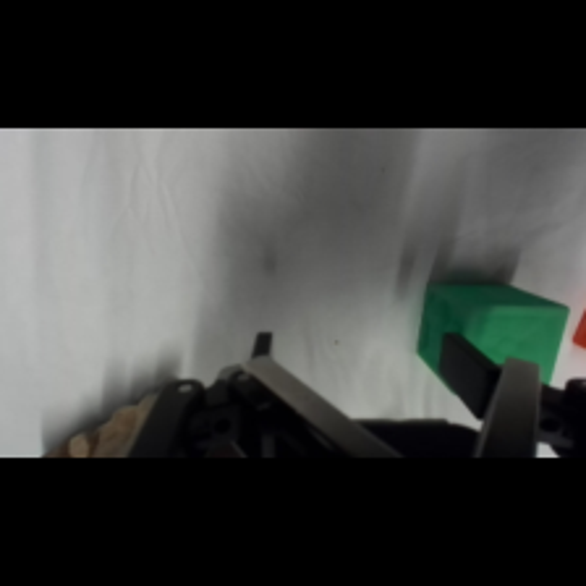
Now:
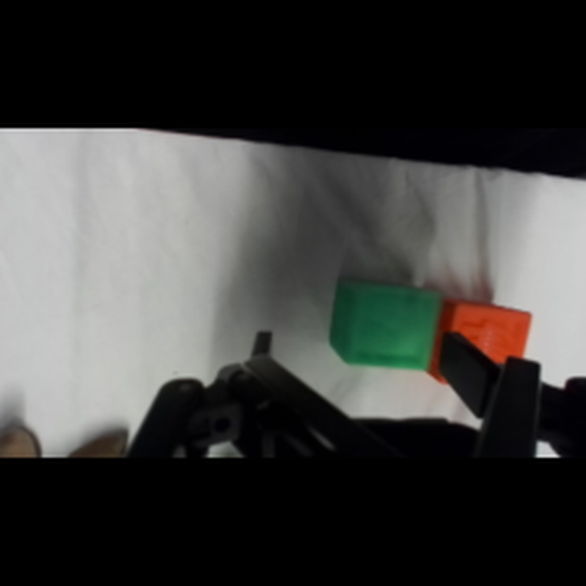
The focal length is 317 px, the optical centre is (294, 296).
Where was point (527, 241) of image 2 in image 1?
out of view
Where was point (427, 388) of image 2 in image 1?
out of view
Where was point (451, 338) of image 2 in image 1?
on the gripper
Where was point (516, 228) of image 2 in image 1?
out of view
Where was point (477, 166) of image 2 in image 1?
out of view
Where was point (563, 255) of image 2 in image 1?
out of view
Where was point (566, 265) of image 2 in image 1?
out of view
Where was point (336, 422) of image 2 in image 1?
on the gripper
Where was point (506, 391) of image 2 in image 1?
on the gripper
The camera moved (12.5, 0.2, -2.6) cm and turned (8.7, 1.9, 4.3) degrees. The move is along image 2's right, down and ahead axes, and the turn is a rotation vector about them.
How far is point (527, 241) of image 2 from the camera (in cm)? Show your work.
Same point in image 1: out of view, so can't triangulate
Estimated depth ≈ 25.9 cm
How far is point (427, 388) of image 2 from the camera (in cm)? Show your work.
Same point in image 1: out of view, so can't triangulate
Estimated depth ≈ 26.6 cm
